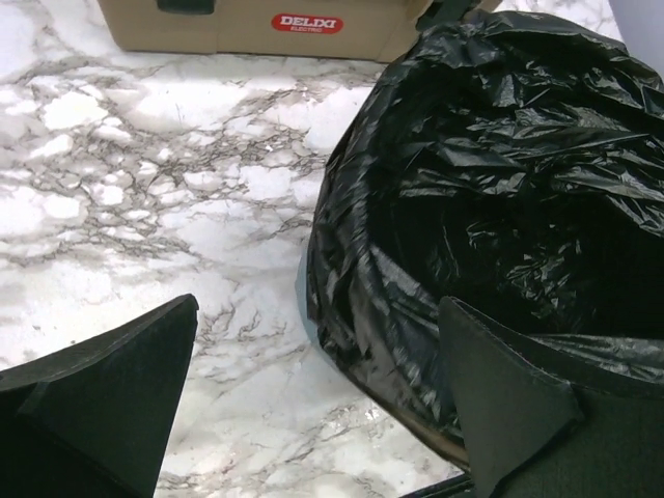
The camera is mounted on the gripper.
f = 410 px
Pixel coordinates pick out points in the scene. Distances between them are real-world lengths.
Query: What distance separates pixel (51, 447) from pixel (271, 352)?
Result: 35.3 cm
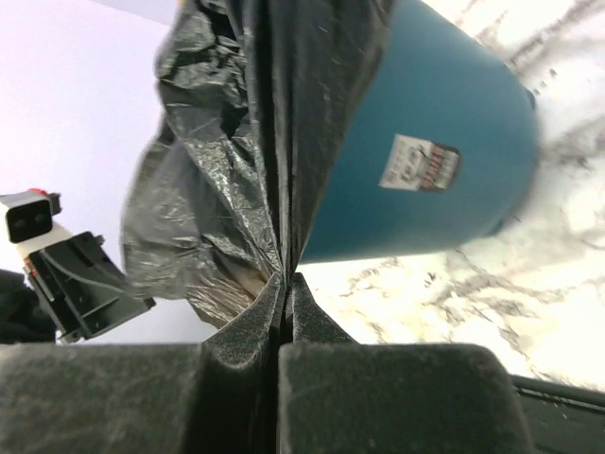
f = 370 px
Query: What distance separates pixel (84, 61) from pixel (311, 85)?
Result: 91.4 cm
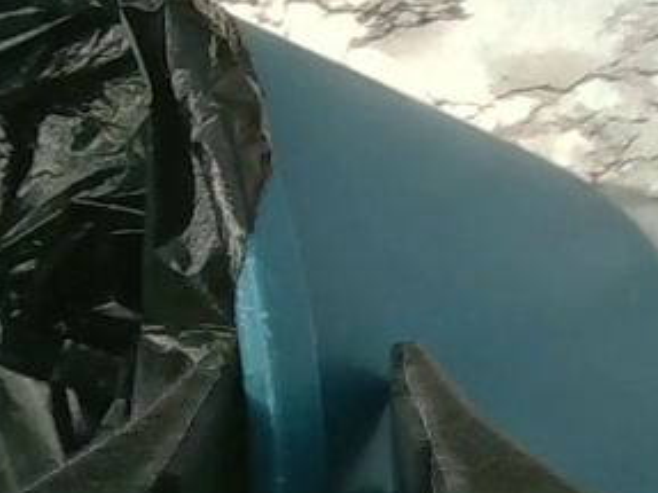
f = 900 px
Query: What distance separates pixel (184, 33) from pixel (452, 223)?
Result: 6.9 cm
